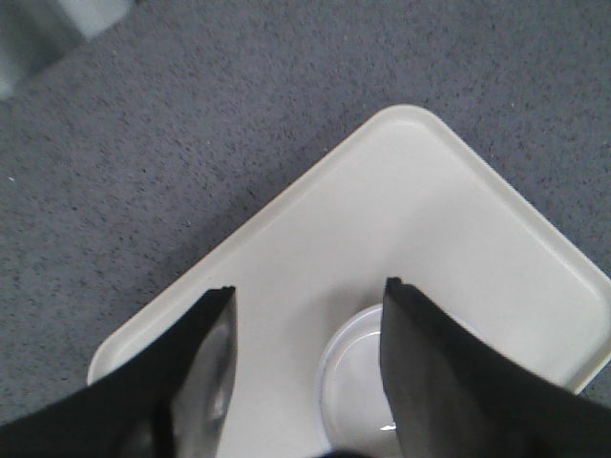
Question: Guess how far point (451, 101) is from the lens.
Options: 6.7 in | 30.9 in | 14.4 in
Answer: 14.4 in

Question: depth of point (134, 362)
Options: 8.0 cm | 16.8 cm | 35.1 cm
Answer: 8.0 cm

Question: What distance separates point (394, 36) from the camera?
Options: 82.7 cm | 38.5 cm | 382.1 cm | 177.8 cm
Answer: 38.5 cm

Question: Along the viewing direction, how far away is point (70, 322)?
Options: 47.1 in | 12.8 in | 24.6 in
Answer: 12.8 in

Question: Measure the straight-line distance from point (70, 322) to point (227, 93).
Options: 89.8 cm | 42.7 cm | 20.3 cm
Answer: 20.3 cm

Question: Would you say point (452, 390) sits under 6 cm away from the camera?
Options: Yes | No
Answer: No

